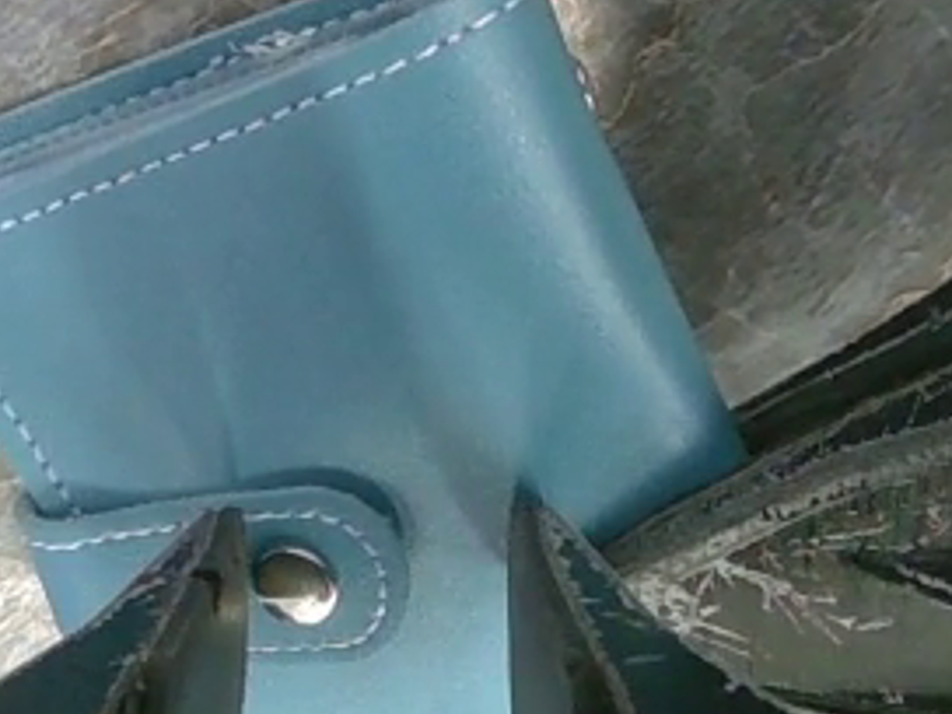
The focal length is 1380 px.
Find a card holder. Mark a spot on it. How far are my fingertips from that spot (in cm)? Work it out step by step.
Where the fingertips would meet: at (373, 553), depth: about 14.9 cm
Card holder: at (313, 271), depth: about 13.5 cm
Ahead = object depth - fingertip depth = 13.5 - 14.9 = -1.4 cm
Right of the fingertips: about -0.6 cm
Down from the fingertips: about -2.9 cm
Distance = sqrt(ahead^2 + right^2 + down^2) = sqrt((-1.4)^2 + (-0.6)^2 + (-2.9)^2) = 3.3 cm
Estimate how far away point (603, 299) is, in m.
0.132
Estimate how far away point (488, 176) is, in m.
0.126
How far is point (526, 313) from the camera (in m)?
0.133
